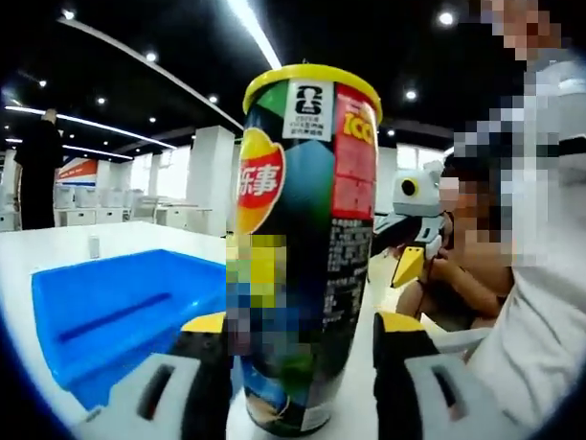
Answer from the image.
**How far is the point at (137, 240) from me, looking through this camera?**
Estimated at 53.7 centimeters.

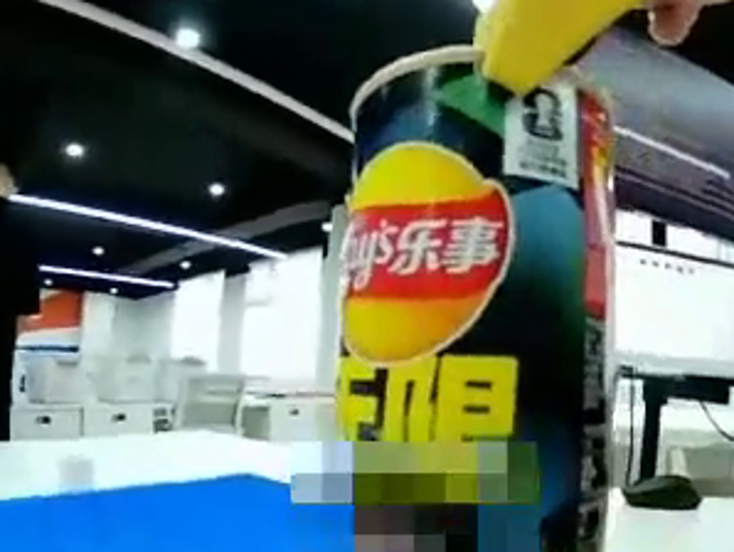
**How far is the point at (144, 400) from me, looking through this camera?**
Estimated at 242.3 centimeters.

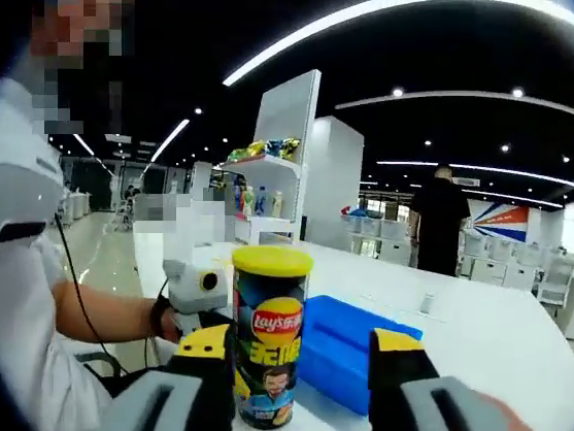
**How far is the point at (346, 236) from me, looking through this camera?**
Estimated at 296.2 centimeters.

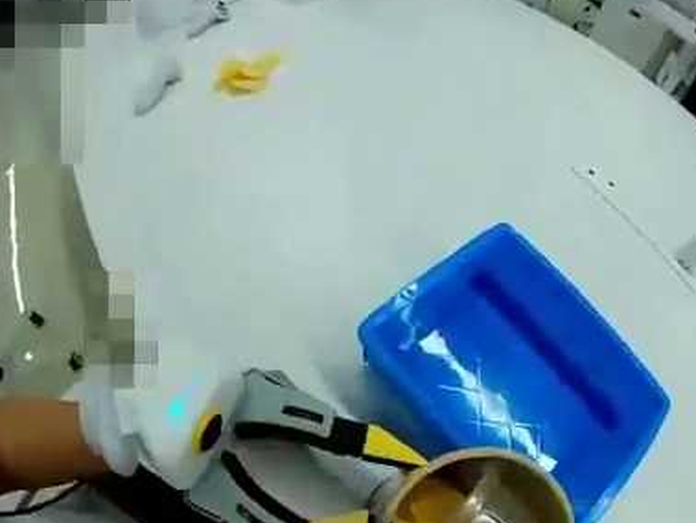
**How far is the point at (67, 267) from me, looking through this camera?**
Estimated at 138.7 centimeters.

